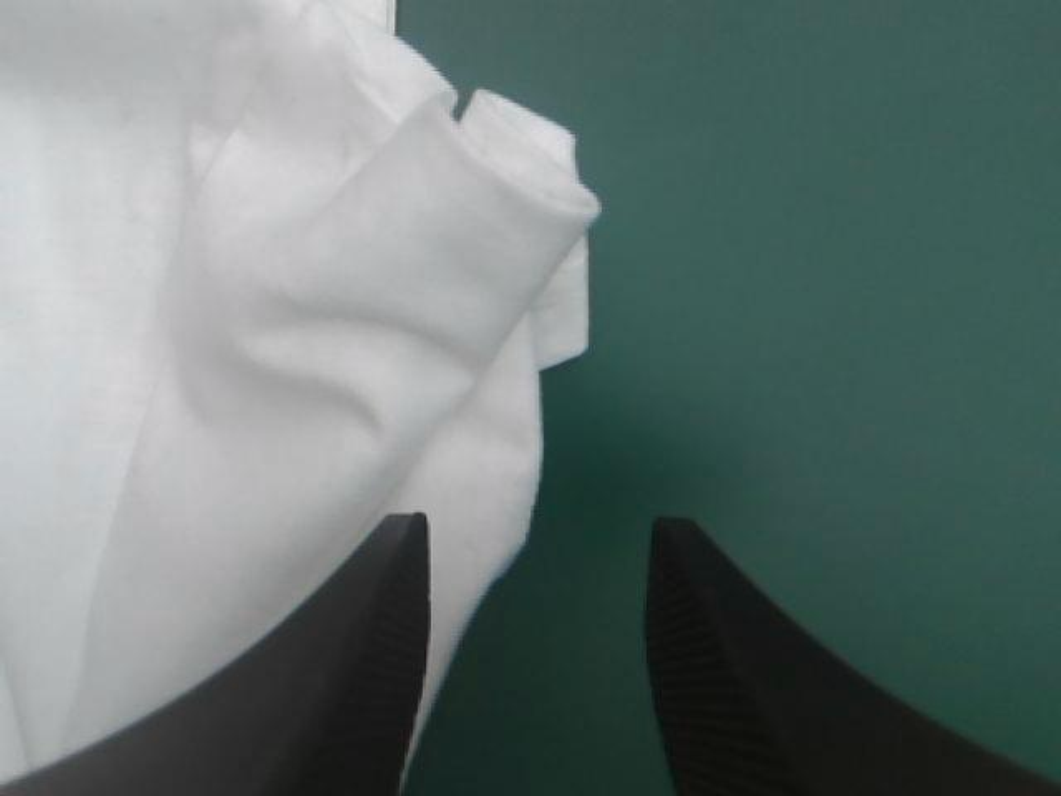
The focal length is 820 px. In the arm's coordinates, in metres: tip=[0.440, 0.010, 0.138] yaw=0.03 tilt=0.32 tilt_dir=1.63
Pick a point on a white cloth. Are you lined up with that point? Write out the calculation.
White cloth: pixel (348, 249)
Spot straight below the gripper: (536, 499)
Error right in the picture ≈ -0.038 m
Error up in the picture ≈ 0.052 m
Picture right, in the arm's axes = (cos(yaw), sin(yaw)) = (cos(0.03), sin(0.03)) = (1.000, 0.030)
Picture up, in the arm's axes = (-sin(yaw), cos(yaw)) = (-0.030, 1.000)
Move = error right × picture right + error up × picture up = -0.038 × (1.000, 0.030) + 0.052 × (-0.030, 1.000) = (-0.040, 0.051) m
Goal = tip + move = (0.440, 0.010) + (-0.040, 0.051) = (0.400, 0.061) m
Length of the move = √((-0.040)² + 0.051²) = 0.065 m
Lined up (within 0.02 m)? 0.065 ≥ 0.02, so no
